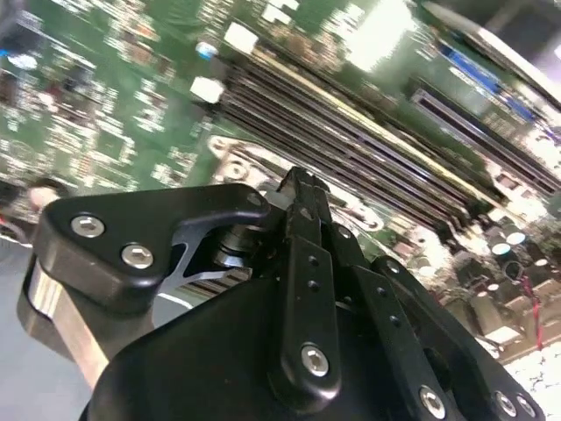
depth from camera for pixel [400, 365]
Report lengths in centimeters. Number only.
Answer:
6.9
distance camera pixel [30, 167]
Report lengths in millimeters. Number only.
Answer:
181
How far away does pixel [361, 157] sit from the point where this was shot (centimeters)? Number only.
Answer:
16.3
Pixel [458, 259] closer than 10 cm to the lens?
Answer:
no
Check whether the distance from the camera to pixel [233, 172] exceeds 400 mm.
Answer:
no
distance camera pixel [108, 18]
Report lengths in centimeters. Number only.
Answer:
13.4
